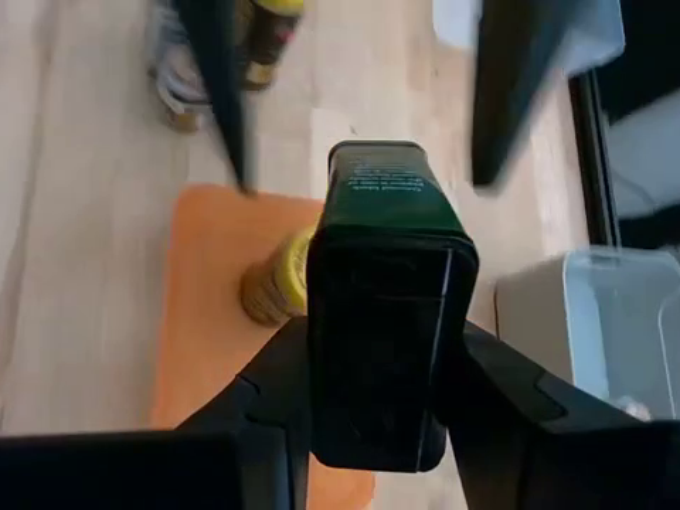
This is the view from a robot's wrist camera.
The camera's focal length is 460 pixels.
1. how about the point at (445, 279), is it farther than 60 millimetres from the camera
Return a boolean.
True
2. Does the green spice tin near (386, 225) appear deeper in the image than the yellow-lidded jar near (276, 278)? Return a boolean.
False
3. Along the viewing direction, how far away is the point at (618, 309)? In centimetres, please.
Its depth is about 43 centimetres.
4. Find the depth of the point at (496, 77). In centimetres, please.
Roughly 12 centimetres from the viewpoint.
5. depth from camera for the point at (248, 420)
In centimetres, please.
The depth is 6 centimetres.
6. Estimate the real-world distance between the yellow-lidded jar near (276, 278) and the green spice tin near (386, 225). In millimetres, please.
It's about 159 millimetres.
